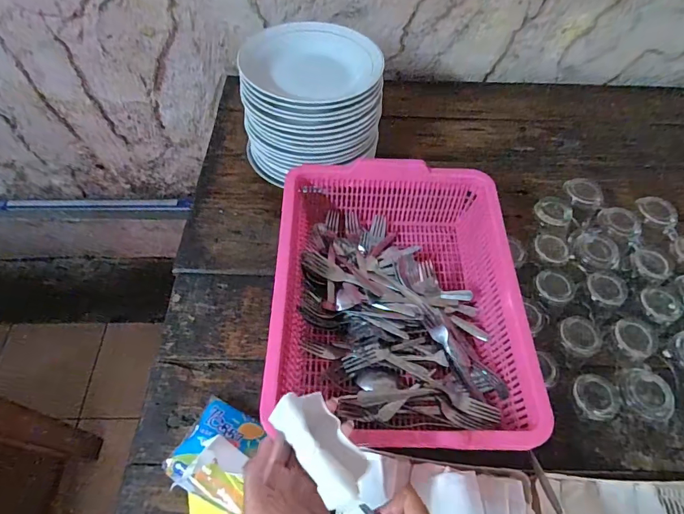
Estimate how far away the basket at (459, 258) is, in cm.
59.2
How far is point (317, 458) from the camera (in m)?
0.336
